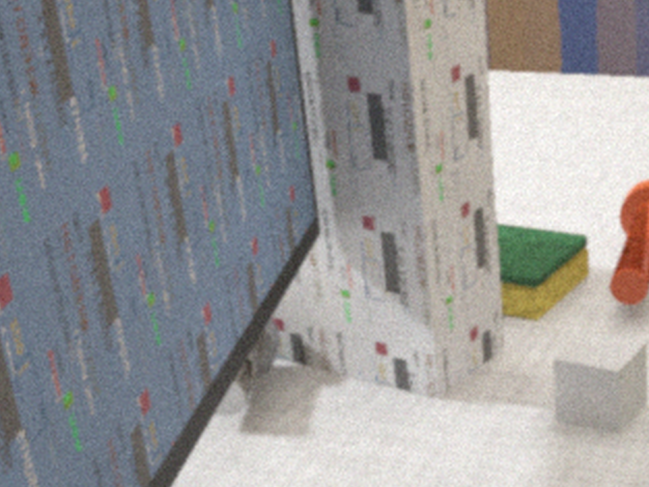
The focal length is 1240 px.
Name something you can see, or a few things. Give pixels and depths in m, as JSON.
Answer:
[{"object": "cube", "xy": [600, 382], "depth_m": 0.502}]

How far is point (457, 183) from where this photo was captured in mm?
540

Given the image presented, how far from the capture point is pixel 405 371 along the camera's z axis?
0.56m

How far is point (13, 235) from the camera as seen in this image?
0.935ft

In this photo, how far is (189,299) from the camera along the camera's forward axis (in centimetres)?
39.2
